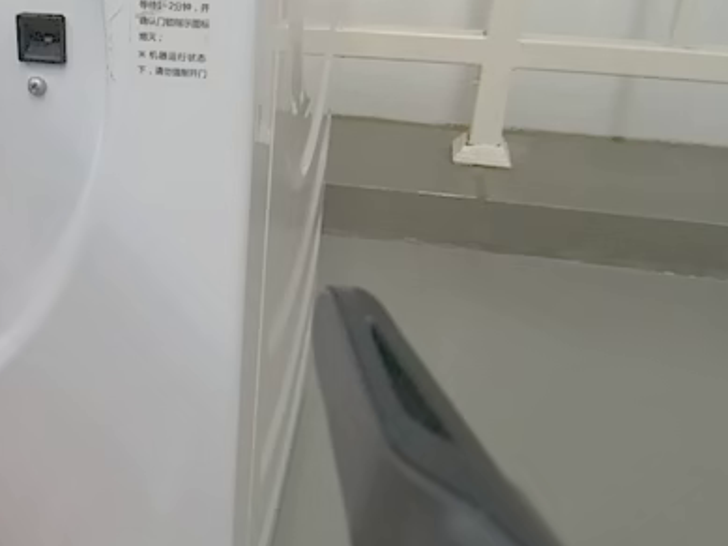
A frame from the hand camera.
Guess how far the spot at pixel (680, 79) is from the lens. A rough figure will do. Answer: 122cm
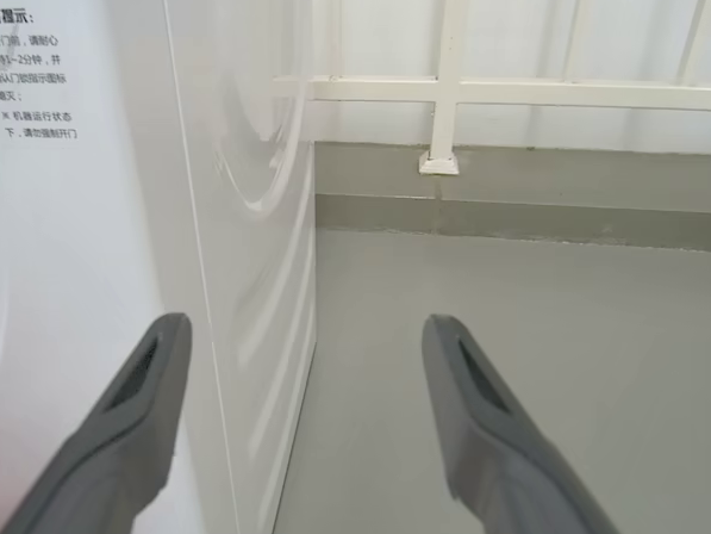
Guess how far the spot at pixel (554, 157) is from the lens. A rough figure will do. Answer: 117cm
